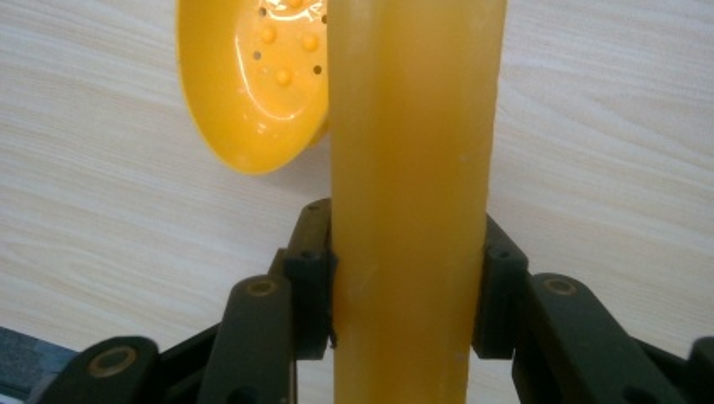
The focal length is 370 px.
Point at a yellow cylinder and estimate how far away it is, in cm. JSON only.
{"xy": [415, 49], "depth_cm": 6.3}
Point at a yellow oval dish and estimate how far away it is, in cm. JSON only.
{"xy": [251, 44], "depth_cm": 18.2}
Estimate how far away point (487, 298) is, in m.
0.08
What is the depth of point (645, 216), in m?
0.20
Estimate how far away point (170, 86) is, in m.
0.22
